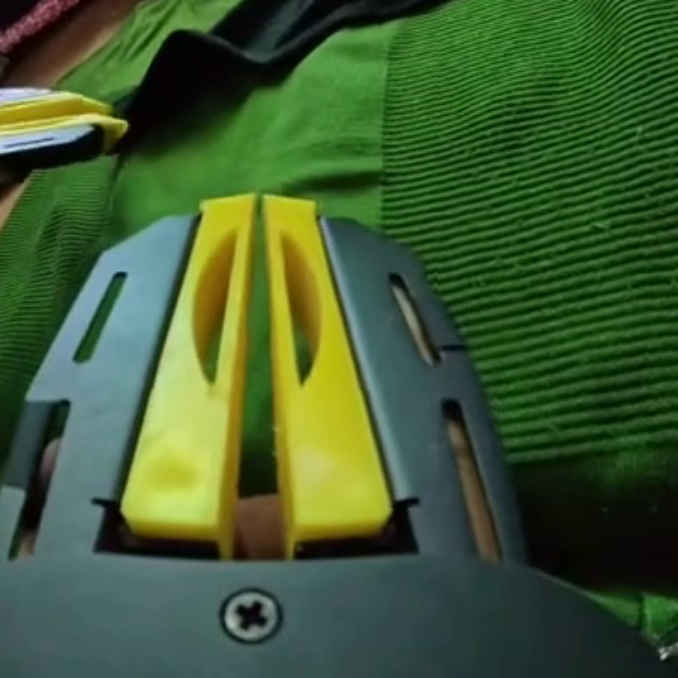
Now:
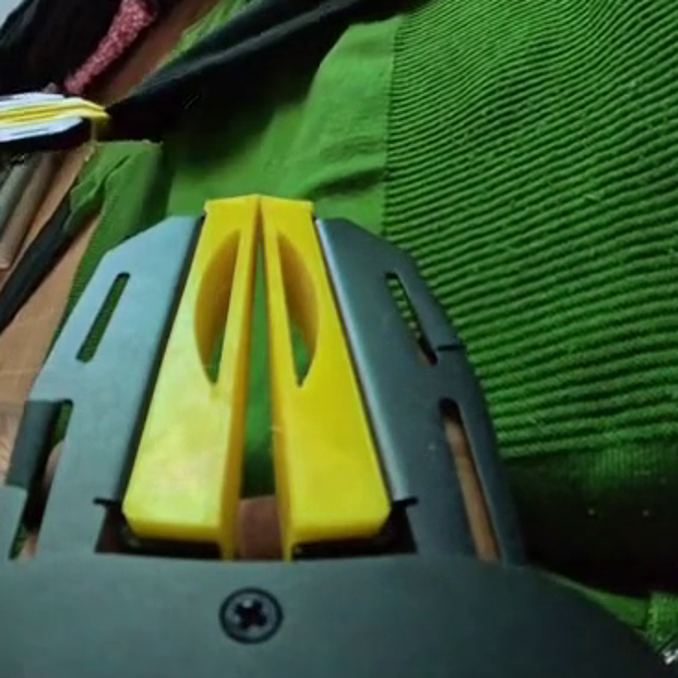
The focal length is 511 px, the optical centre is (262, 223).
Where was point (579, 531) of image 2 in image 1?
[586, 529]
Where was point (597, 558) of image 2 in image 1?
[600, 555]
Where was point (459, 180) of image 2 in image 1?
[462, 193]
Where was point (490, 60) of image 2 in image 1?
[493, 85]
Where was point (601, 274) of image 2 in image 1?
[609, 295]
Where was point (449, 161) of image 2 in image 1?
[451, 174]
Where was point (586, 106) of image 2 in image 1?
[592, 142]
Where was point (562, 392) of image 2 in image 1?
[575, 400]
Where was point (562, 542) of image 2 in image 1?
[567, 541]
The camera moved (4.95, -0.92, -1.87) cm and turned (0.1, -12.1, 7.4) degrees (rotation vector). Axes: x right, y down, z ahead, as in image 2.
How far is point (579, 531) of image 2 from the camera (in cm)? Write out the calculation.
In image 1: (586, 529)
Lens distortion: too large to triangulate
Estimated depth ≈ 12.8 cm
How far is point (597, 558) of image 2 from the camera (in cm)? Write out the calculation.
In image 1: (600, 555)
Lens distortion: too large to triangulate
Estimated depth ≈ 12.3 cm
